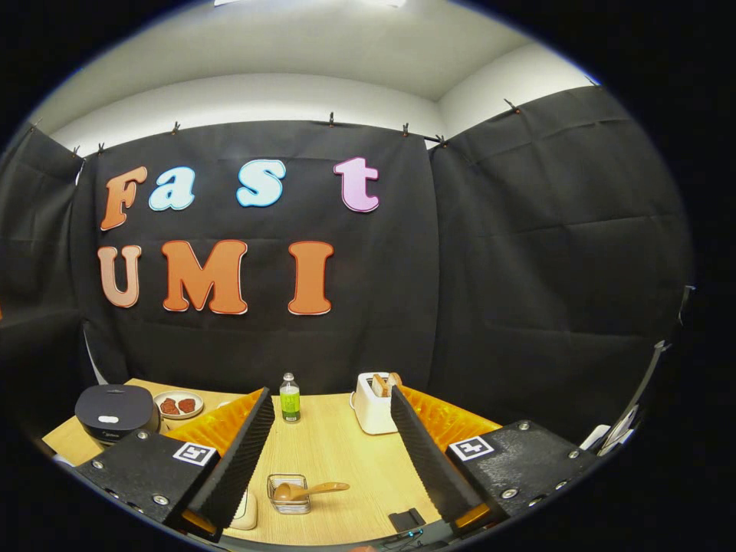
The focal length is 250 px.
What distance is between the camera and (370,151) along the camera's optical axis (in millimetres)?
937

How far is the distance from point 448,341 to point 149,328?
1.200m

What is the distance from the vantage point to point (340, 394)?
2.625 feet

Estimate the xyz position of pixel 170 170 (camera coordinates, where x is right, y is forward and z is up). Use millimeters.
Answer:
(-767, 658, 503)

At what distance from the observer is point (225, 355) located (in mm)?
747

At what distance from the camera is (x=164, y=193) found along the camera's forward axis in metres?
0.657

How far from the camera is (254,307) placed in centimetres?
78.2

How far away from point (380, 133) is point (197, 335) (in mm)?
1238

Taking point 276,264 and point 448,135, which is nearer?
point 276,264

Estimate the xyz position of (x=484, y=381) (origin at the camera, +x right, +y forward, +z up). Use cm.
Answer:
(43.2, 72.7, -41.2)

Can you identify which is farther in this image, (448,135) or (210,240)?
(448,135)

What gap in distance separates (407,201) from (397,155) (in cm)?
26.5

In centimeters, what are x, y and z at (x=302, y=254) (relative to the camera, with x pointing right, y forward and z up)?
(-22.8, 83.4, 8.8)

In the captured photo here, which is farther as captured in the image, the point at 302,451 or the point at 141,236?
the point at 141,236

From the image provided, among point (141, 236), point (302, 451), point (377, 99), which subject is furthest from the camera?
point (377, 99)

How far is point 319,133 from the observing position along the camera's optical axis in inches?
33.80

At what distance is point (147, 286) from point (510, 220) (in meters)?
1.362

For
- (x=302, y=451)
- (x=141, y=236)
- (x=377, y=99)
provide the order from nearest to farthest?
(x=302, y=451)
(x=141, y=236)
(x=377, y=99)

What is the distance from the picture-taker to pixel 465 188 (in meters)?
0.941

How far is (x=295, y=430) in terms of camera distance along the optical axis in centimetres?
54.7

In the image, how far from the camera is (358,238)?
89.8cm

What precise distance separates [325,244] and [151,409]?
78.5 cm

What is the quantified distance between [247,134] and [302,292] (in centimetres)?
78.0
